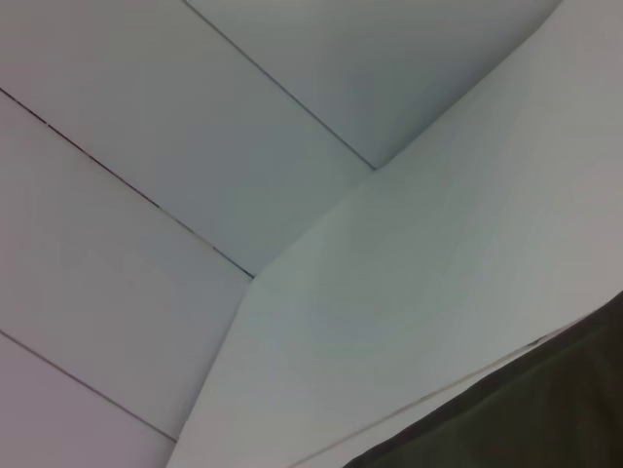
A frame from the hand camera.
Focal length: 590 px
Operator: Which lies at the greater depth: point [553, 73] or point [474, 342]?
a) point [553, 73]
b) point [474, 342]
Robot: a) point [553, 73]
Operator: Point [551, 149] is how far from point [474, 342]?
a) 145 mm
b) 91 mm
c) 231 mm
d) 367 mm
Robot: c) 231 mm
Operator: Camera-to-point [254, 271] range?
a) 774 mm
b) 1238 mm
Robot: b) 1238 mm
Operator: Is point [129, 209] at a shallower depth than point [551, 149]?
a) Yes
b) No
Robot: b) No
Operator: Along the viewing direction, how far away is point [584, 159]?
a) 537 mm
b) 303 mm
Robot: a) 537 mm
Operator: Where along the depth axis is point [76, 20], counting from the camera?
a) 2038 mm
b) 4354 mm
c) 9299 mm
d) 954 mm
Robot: d) 954 mm
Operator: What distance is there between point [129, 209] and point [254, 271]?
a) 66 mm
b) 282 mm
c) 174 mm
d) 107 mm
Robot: b) 282 mm
